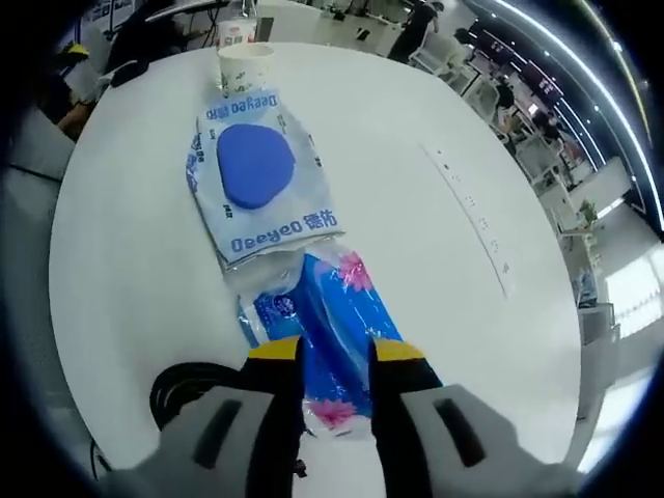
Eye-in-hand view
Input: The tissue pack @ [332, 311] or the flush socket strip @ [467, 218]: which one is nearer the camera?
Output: Should be the tissue pack.
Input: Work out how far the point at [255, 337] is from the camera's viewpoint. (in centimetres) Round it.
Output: That's 14 centimetres.
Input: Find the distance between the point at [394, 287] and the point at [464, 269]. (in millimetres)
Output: approx 115 millimetres
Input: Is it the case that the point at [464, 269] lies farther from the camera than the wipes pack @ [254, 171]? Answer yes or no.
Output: Yes
